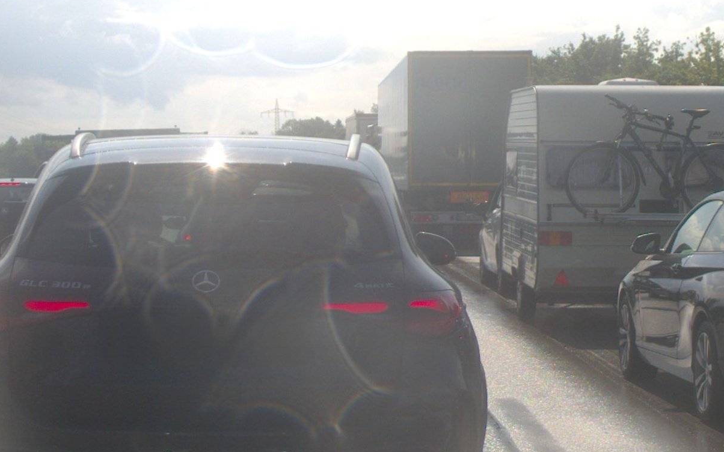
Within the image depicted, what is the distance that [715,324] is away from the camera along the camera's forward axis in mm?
12413

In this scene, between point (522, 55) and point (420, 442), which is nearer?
point (420, 442)

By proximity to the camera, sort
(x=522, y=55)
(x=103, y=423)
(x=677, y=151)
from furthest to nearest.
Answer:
(x=522, y=55) → (x=677, y=151) → (x=103, y=423)

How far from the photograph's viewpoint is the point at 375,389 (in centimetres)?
634

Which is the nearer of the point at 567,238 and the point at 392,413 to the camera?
the point at 392,413

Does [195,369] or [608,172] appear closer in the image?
[195,369]

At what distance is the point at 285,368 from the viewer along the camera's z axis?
639 cm

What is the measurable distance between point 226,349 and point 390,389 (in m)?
0.54

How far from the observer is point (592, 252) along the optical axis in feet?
64.2

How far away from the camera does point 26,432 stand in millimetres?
6325

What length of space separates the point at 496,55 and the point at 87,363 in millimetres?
36008

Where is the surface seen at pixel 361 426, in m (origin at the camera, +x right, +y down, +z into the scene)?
(0.00, 0.61, 6.35)

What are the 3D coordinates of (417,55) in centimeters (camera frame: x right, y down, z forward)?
(113, -344, 4176)

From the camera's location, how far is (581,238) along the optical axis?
19.6 meters

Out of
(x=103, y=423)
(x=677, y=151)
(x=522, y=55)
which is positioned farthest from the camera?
(x=522, y=55)

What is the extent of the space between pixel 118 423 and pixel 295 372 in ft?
1.85

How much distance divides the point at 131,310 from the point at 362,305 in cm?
71

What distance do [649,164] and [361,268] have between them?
13141mm

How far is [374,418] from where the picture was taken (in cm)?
633

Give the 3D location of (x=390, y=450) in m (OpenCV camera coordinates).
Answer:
(0.09, 0.69, 6.36)

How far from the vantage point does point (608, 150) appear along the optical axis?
1950cm

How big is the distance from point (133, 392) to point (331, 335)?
64cm

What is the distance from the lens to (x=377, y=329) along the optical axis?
647cm
